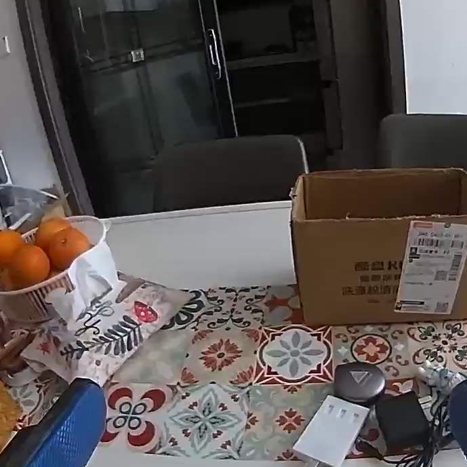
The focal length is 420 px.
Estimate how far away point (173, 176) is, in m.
0.951
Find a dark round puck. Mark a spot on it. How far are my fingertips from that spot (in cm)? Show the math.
Where the fingertips would meet: pixel (276, 372), depth ~ 13.1 cm
Dark round puck: pixel (360, 381), depth ~ 41.9 cm
Forward = object depth - fingertip depth = 41.9 - 13.1 = 28.8 cm
Right of the fingertips ~ 8.8 cm
Down from the fingertips ~ 8.8 cm
Total distance = sqrt(forward**2 + right**2 + down**2) = sqrt(28.8**2 + 8.8**2 + 8.8**2) = 31.4 cm
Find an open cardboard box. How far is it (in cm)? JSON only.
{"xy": [392, 251], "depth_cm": 45.8}
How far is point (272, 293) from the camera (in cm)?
61.5
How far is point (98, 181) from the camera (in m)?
1.920
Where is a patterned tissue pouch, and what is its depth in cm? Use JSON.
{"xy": [110, 322], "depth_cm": 50.3}
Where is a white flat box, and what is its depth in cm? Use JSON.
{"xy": [331, 430], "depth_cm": 38.4}
